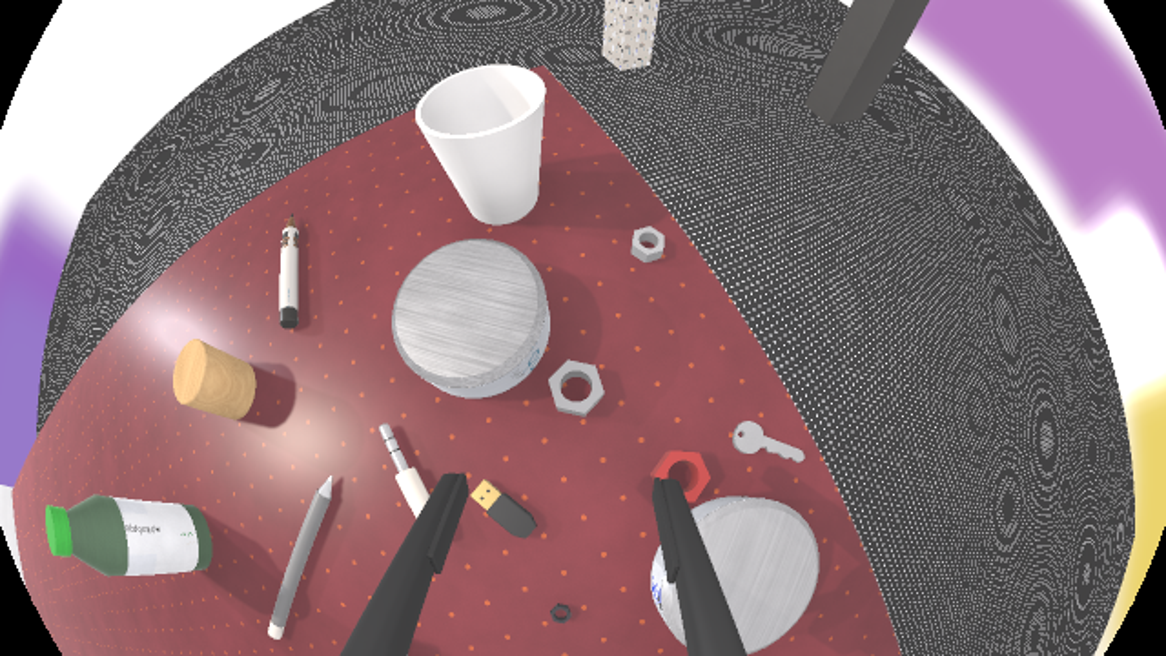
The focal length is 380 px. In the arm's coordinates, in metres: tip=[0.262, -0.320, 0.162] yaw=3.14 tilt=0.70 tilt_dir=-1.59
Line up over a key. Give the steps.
Key: at (758, 440)
Spot straight below the gripper: (566, 480)
Error right in the image ≈ 0.108 m
Error up in the image ≈ 0.018 m
Image right, in the arm's axes = (cos(yaw), sin(yaw)) = (cos(3.14), sin(3.14)) = (-1.000, 0.002)
Image up, in the arm's axes = (-sin(yaw), cos(yaw)) = (-0.002, -1.000)
Move = error right × image right + error up × image up = 0.108 × (-1.000, 0.002) + 0.018 × (-0.002, -1.000) = (-0.108, -0.018) m
Goal = tip + move = (0.262, -0.320) + (-0.108, -0.018) = (0.154, -0.338) m
Distance to move = √((-0.108)² + (-0.018)²) = 0.109 m
Lined up before the move (within 0.02 m)? 0.109 ≥ 0.02, so no
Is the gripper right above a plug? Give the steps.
Plug: at (505, 511)
Spot straight below the gripper: (566, 480)
Error right in the image ≈ -0.031 m
Error up in the image ≈ -0.017 m
Image right, in the arm's axes = (cos(yaw), sin(yaw)) = (cos(3.14), sin(3.14)) = (-1.000, 0.002)
Image up, in the arm's axes = (-sin(yaw), cos(yaw)) = (-0.002, -1.000)
Move = error right × image right + error up × image up = -0.031 × (-1.000, 0.002) + (-0.017) × (-0.002, -1.000) = (0.031, 0.017) m
Goal = tip + move = (0.262, -0.320) + (0.031, 0.017) = (0.293, -0.303) m
Distance to move = √(0.031² + 0.017²) = 0.035 m
Lined up (within 0.02 m)? 0.035 ≥ 0.02, so no
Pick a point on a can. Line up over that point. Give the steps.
Can: at (472, 317)
Spot straight below the gripper: (566, 480)
Error right in the image ≈ -0.047 m
Error up in the image ≈ 0.078 m
Image right, in the arm's axes = (cos(yaw), sin(yaw)) = (cos(3.14), sin(3.14)) = (-1.000, 0.002)
Image up, in the arm's axes = (-sin(yaw), cos(yaw)) = (-0.002, -1.000)
Move = error right × image right + error up × image up = -0.047 × (-1.000, 0.002) + 0.078 × (-0.002, -1.000) = (0.047, -0.078) m
Goal = tip + move = (0.262, -0.320) + (0.047, -0.078) = (0.309, -0.398) m
Distance to move = √(0.047² + (-0.078)²) = 0.091 m
Lined up before the move (within 0.02 m)? 0.091 ≥ 0.02, so no
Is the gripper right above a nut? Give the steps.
Nut: at (576, 372)
Spot straight below the gripper: (566, 480)
Error right in the image ≈ 0.005 m
Error up in the image ≈ 0.057 m
Image right, in the arm's axes = (cos(yaw), sin(yaw)) = (cos(3.14), sin(3.14)) = (-1.000, 0.002)
Image up, in the arm's axes = (-sin(yaw), cos(yaw)) = (-0.002, -1.000)
Move = error right × image right + error up × image up = 0.005 × (-1.000, 0.002) + 0.057 × (-0.002, -1.000) = (-0.005, -0.057) m
Goal = tip + move = (0.262, -0.320) + (-0.005, -0.057) = (0.257, -0.377) m
Distance to move = √((-0.005)² + (-0.057)²) = 0.057 m
Lined up (within 0.02 m)? 0.057 ≥ 0.02, so no
